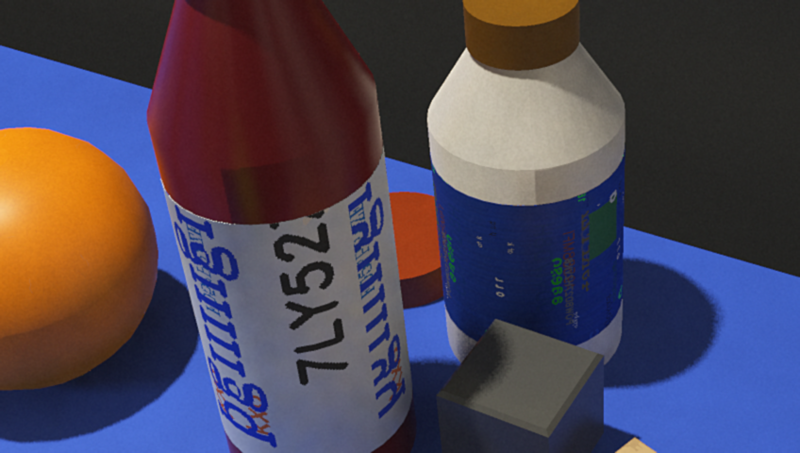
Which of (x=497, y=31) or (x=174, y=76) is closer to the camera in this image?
(x=174, y=76)

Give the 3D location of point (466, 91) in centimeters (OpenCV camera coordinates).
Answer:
(1.7, -3.6, 35.4)

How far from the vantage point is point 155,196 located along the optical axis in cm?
49.2

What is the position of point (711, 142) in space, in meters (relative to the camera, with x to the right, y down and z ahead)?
(0.138, -0.037, 0.596)

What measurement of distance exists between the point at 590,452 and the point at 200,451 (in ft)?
0.369

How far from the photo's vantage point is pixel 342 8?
0.669m

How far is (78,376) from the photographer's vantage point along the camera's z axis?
40.8 centimetres

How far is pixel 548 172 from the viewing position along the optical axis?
13.74 inches

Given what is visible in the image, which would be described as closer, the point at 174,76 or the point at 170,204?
the point at 174,76

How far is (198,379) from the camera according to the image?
415mm

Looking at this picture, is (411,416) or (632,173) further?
(632,173)

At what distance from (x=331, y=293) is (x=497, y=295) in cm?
6.8

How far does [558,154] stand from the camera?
34.8 centimetres

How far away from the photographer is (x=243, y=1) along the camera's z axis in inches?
11.41

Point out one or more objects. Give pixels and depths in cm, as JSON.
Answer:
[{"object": "block", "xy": [523, 395], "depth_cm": 35.2}]

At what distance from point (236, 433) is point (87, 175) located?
0.088 m

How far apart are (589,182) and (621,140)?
0.053 ft

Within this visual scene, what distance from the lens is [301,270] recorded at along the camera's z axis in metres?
0.319
